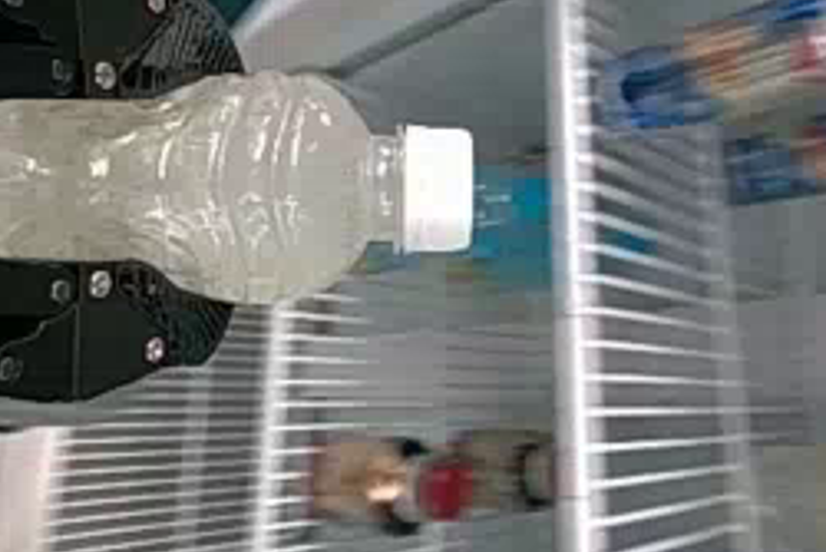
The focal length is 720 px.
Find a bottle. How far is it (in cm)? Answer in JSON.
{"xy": [388, 484], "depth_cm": 46.8}
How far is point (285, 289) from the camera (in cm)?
15.9
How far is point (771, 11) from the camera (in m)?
0.347
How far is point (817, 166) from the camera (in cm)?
46.6
